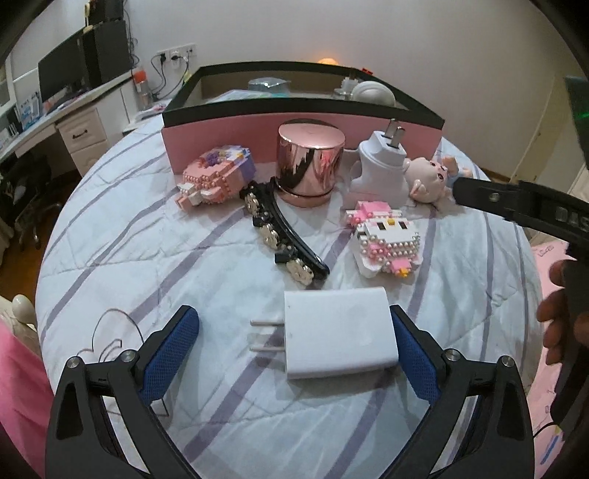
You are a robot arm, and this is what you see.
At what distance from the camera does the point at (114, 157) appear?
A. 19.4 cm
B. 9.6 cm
A. 19.4 cm
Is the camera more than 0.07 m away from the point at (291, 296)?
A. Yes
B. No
A. Yes
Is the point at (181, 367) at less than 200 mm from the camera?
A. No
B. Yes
B. Yes
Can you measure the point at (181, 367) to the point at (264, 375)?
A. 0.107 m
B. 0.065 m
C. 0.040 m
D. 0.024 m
C. 0.040 m
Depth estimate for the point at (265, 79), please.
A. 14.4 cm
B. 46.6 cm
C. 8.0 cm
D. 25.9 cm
D. 25.9 cm
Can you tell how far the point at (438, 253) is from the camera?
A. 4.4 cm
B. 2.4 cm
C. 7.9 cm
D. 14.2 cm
D. 14.2 cm
